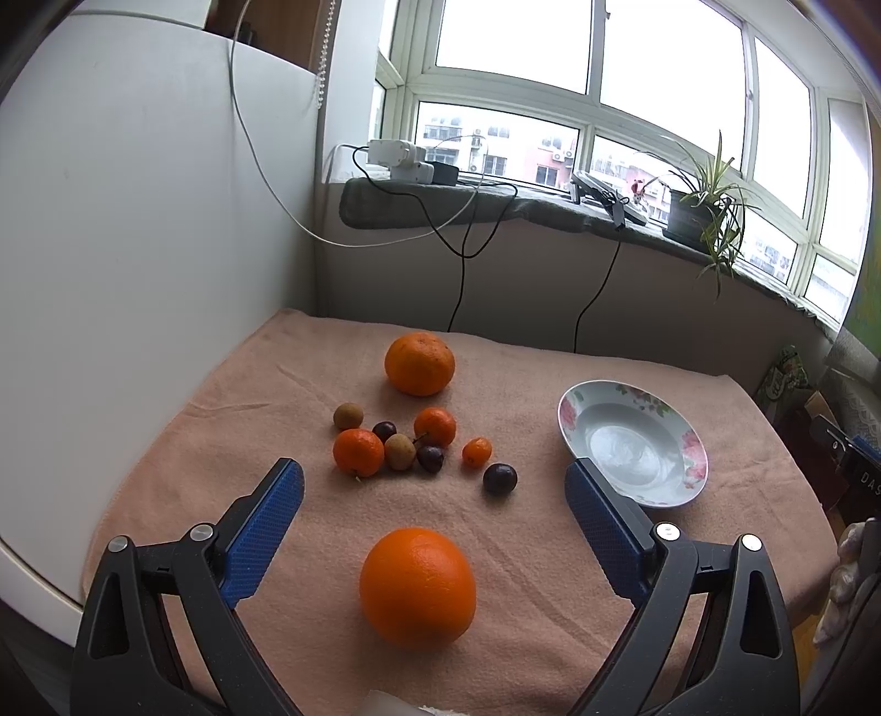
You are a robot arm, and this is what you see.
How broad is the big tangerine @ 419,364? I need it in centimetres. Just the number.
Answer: 7.0
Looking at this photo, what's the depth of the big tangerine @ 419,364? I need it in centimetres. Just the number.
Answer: 32.9
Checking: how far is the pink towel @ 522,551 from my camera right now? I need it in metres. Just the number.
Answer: 0.210
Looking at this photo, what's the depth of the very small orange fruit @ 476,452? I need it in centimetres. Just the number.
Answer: 27.4
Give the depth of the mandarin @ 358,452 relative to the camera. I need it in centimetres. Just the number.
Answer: 24.5
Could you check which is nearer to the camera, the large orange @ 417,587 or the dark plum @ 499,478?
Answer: large orange
